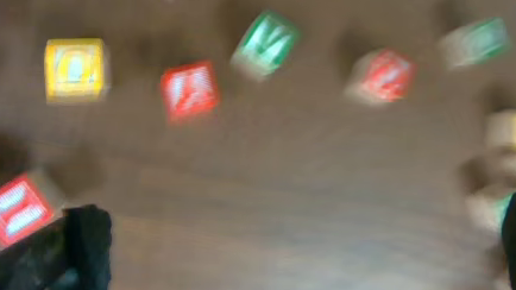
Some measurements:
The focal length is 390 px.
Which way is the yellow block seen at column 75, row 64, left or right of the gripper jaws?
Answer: Left
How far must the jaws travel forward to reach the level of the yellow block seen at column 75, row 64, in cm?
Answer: ~14.5 cm
